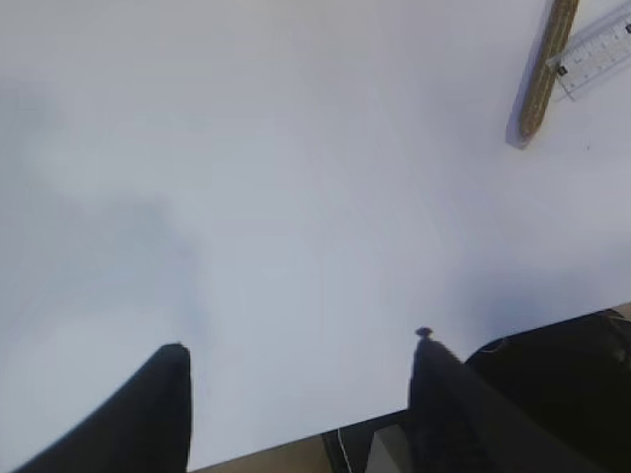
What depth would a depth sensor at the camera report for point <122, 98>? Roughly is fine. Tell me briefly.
Approximately 365 millimetres.
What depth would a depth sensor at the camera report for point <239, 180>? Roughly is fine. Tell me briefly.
Approximately 365 millimetres.
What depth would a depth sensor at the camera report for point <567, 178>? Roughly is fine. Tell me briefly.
Approximately 376 millimetres.
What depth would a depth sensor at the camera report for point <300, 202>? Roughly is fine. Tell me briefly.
Approximately 366 millimetres.
